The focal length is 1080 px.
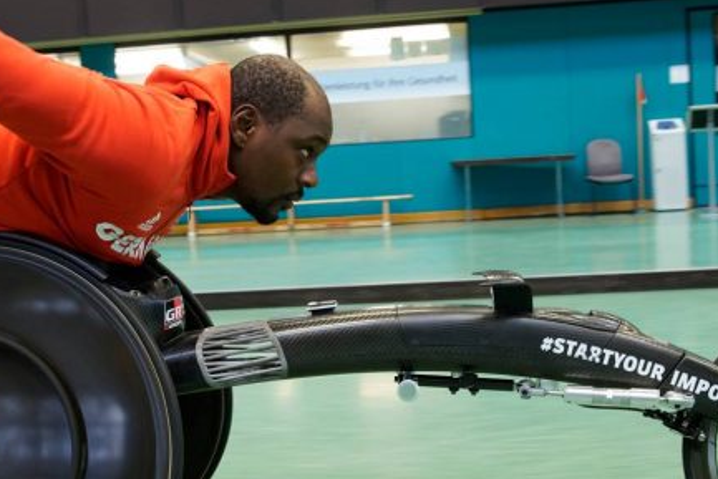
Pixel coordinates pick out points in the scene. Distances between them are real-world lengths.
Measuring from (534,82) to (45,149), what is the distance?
14.9 meters

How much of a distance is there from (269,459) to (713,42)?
46.2 feet

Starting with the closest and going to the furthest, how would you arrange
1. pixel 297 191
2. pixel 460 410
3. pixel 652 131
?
pixel 297 191
pixel 460 410
pixel 652 131

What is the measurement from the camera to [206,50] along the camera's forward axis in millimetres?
16358

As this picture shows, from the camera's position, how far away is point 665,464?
3.39 metres

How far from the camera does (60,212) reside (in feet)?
6.87

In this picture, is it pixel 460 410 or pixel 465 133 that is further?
pixel 465 133

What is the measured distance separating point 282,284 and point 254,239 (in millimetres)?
6239

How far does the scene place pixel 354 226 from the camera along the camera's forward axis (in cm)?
1576

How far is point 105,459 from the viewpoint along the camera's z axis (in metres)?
1.99

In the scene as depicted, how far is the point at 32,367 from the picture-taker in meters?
2.03

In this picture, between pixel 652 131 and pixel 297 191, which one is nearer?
pixel 297 191

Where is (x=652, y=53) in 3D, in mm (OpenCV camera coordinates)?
(4267, -2714, 16146)

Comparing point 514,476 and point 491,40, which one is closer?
point 514,476

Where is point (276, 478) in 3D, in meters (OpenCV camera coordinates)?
(-0.26, 0.76, 3.39)

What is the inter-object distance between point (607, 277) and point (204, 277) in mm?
3295

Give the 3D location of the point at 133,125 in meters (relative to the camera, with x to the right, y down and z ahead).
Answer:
(-0.39, -0.20, 1.85)

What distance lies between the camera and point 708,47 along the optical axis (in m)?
16.1

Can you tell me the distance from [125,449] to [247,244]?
11353mm

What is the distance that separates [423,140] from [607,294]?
30.1 feet

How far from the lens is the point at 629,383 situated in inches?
88.4

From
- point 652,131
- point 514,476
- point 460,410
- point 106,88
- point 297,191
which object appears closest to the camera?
point 106,88

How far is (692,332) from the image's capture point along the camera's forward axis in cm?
562
